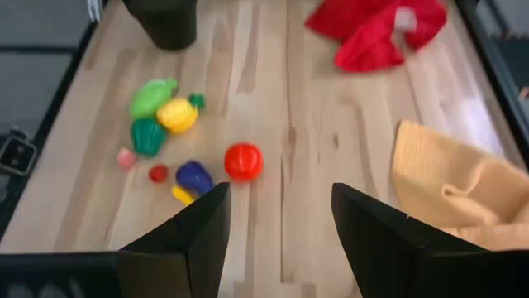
Q1. Along the camera's axes (x right, y down, z forward), how many centimeters is the dark green pepper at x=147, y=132 from the gripper's fingertips in x, in y, and in z? Make each value positive if it lies on that axis's positive side of the fingertips.
A1. (-16.8, -4.0, 26.3)

Q2. hey, could you tell me where the red ball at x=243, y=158 is compared to the gripper's fingertips? i'd like x, y, z in centimeters, with the camera's axes being x right, y down, z forward.
A2. (-3.5, -0.5, 24.8)

